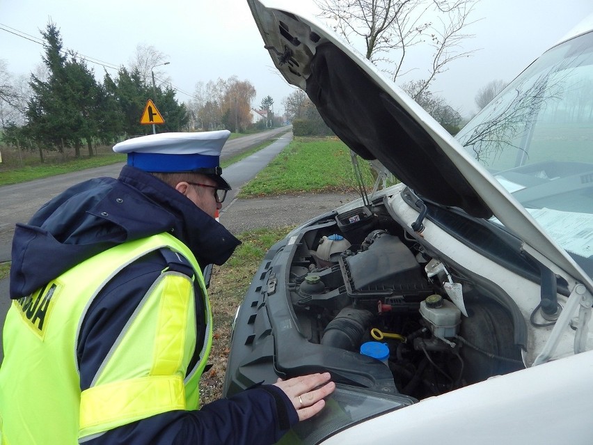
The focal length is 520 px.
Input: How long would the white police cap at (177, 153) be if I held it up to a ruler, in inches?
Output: 10.8 inches
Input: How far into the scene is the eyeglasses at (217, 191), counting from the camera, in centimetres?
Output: 144.6 centimetres
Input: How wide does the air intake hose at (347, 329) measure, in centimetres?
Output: 10.7 centimetres
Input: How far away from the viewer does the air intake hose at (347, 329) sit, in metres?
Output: 1.450 metres
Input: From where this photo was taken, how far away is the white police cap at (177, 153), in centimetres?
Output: 133.6 centimetres
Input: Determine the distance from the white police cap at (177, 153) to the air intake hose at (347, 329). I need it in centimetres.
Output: 66.6 centimetres
